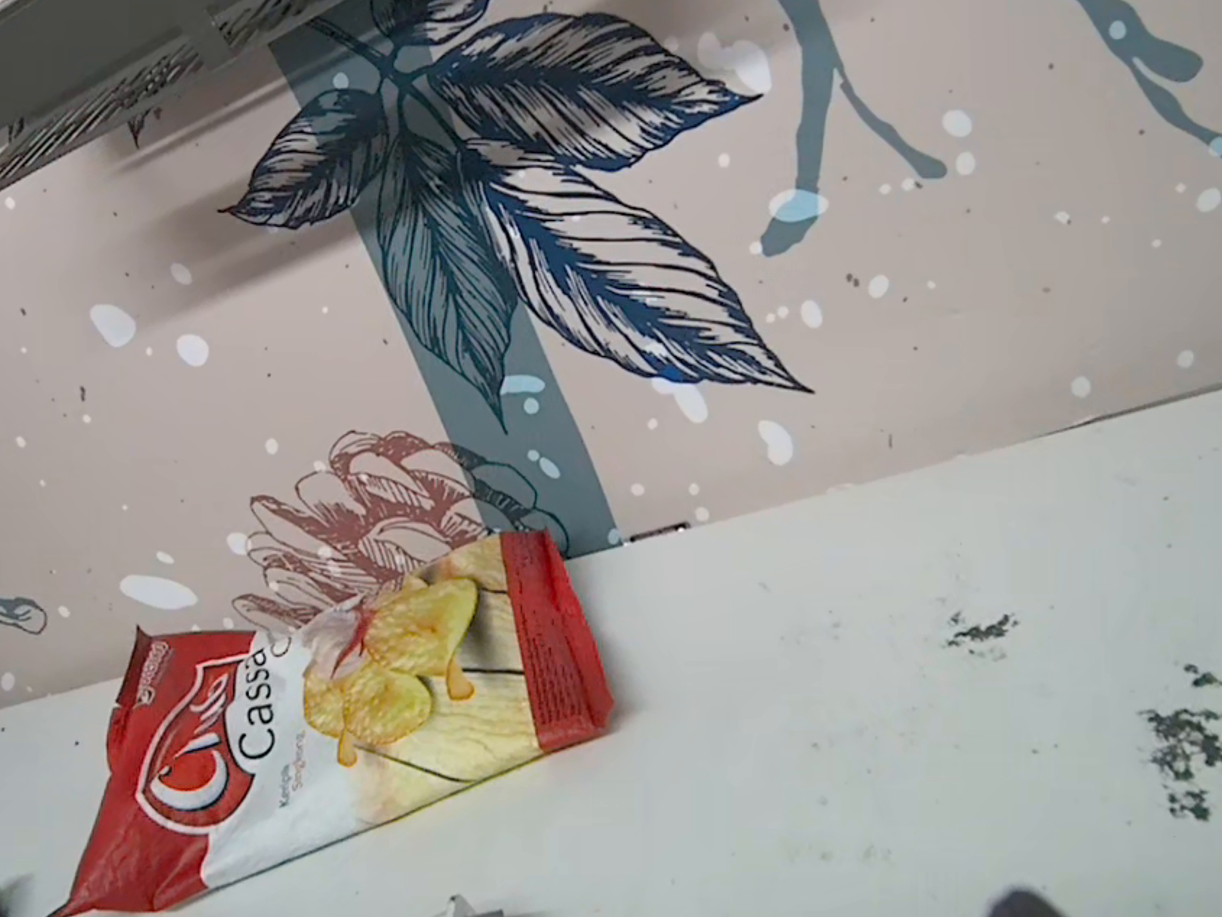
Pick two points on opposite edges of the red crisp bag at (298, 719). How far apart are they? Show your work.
Actual size ≈ 11.6 cm
Edge pixels: (265, 635), (345, 836)
Size in pixels = √((345 - 265)² + (836 - 635)²) = 216 px
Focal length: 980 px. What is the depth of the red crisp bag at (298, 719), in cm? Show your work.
Depth = focal length · actual size / size in pixels = 980 · 11.6 / 216 = 52.6 cm
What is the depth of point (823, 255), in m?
0.55
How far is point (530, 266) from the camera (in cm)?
59.8
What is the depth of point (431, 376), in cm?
64.0
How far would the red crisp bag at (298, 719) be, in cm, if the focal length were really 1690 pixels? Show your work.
Depth = focal length · actual size / size in pixels = 1690 · 11.6 / 216 = 90.8 cm
